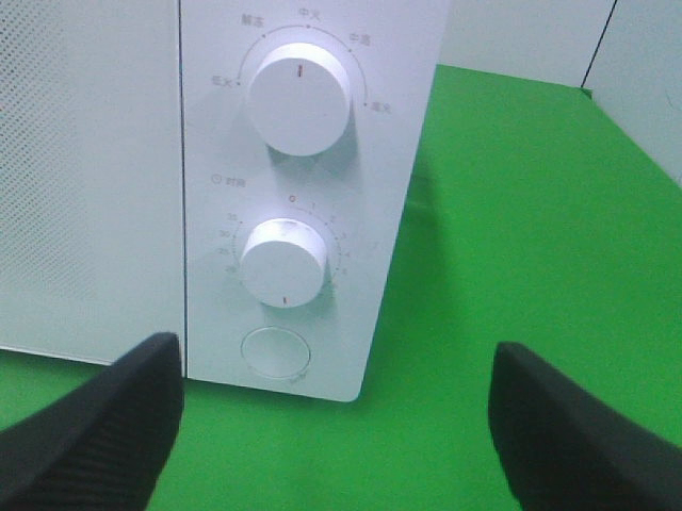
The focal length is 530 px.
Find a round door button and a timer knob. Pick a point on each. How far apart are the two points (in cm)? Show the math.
Round door button: pixel (276, 351), depth ≈ 26.3 cm
Timer knob: pixel (283, 263), depth ≈ 22.0 cm
Difference across the image ≈ 4.7 cm
Depth difference = 26.3 - 22.0 = 4.3 cm
Straight-line distance = sqrt(difference across the image^2 + depth difference^2) = sqrt(4.7^2 + 4.3^2) = 6.4 cm
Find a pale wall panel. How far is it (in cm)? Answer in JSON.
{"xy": [639, 64], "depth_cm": 76.0}
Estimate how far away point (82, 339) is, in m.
0.266
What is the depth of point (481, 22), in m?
0.889
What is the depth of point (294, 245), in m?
0.216
